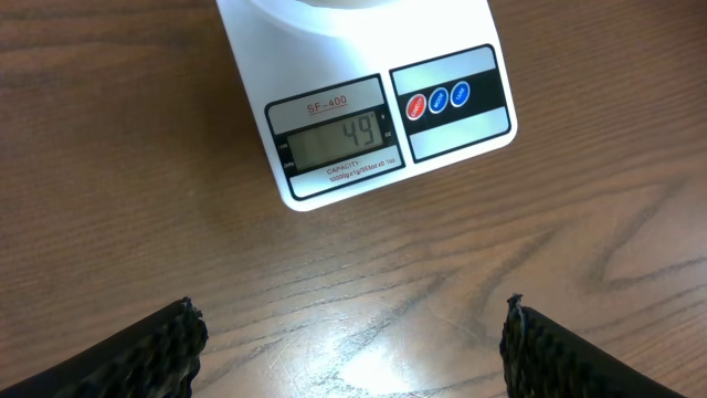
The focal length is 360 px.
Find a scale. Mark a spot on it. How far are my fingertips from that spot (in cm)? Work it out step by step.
Where the fingertips would meet: at (353, 326), depth ≈ 9.5 cm
Scale: at (377, 81), depth ≈ 20.3 cm
Ahead = object depth - fingertip depth = 20.3 - 9.5 = 10.8 cm
Right of the fingertips ≈ 1.3 cm
Down from the fingertips ≈ -10.1 cm
Total distance = √(ahead² + right² + down²) = √(10.8² + 1.3² + (-10.1)²) = 14.8 cm
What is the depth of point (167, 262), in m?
0.20
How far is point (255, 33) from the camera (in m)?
0.19
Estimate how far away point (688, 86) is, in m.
0.27
